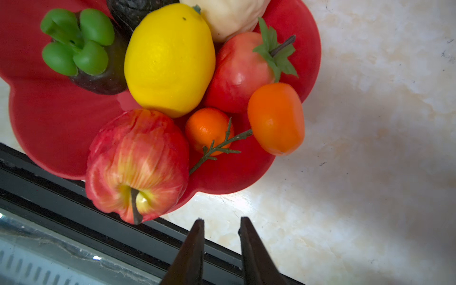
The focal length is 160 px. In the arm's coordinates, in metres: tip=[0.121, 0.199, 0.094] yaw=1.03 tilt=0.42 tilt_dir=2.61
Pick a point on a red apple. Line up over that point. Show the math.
Red apple: pixel (138, 165)
Where the gripper would land: (223, 181)
Error right in the image ≈ -0.045 m
Error up in the image ≈ 0.037 m
Image right, in the arm's axes = (cos(yaw), sin(yaw)) = (cos(1.03), sin(1.03)) = (0.515, 0.857)
Image up, in the arm's axes = (-sin(yaw), cos(yaw)) = (-0.857, 0.515)
Move = error right × image right + error up × image up = -0.045 × (0.515, 0.857) + 0.037 × (-0.857, 0.515) = (-0.055, -0.020) m
Target = tip + move = (0.121, 0.199) + (-0.055, -0.020) = (0.066, 0.179) m
Length of the move = √((-0.055)² + (-0.020)²) = 0.059 m
Lined up to begin with (within 0.02 m)? 0.059 ≥ 0.02, so no
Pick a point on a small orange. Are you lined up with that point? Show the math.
Small orange: pixel (207, 128)
Where the gripper would land: (223, 181)
Error right in the image ≈ -0.014 m
Error up in the image ≈ 0.056 m
Image right, in the arm's axes = (cos(yaw), sin(yaw)) = (cos(1.03), sin(1.03)) = (0.515, 0.857)
Image up, in the arm's axes = (-sin(yaw), cos(yaw)) = (-0.857, 0.515)
Move = error right × image right + error up × image up = -0.014 × (0.515, 0.857) + 0.056 × (-0.857, 0.515) = (-0.055, 0.017) m
Target = tip + move = (0.121, 0.199) + (-0.055, 0.017) = (0.066, 0.216) m
Length of the move = √((-0.055)² + 0.017²) = 0.058 m
Lined up (within 0.02 m)? 0.058 ≥ 0.02, so no
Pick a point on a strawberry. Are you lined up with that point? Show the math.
Strawberry: pixel (240, 71)
Where the gripper would land: (223, 181)
Error right in the image ≈ 0.012 m
Error up in the image ≈ 0.093 m
Image right, in the arm's axes = (cos(yaw), sin(yaw)) = (cos(1.03), sin(1.03)) = (0.515, 0.857)
Image up, in the arm's axes = (-sin(yaw), cos(yaw)) = (-0.857, 0.515)
Move = error right × image right + error up × image up = 0.012 × (0.515, 0.857) + 0.093 × (-0.857, 0.515) = (-0.074, 0.058) m
Target = tip + move = (0.121, 0.199) + (-0.074, 0.058) = (0.047, 0.257) m
Length of the move = √((-0.074)² + 0.058²) = 0.094 m
Lined up (within 0.02 m)? 0.094 ≥ 0.02, so no
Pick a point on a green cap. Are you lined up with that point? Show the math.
Green cap: pixel (81, 49)
Where the gripper would land: (223, 181)
Error right in the image ≈ -0.102 m
Error up in the image ≈ 0.108 m
Image right, in the arm's axes = (cos(yaw), sin(yaw)) = (cos(1.03), sin(1.03)) = (0.515, 0.857)
Image up, in the arm's axes = (-sin(yaw), cos(yaw)) = (-0.857, 0.515)
Move = error right × image right + error up × image up = -0.102 × (0.515, 0.857) + 0.108 × (-0.857, 0.515) = (-0.145, -0.032) m
Target = tip + move = (0.121, 0.199) + (-0.145, -0.032) = (-0.024, 0.167) m
Length of the move = √((-0.145)² + (-0.032)²) = 0.148 m
Lined up (within 0.02 m)? 0.148 ≥ 0.02, so no
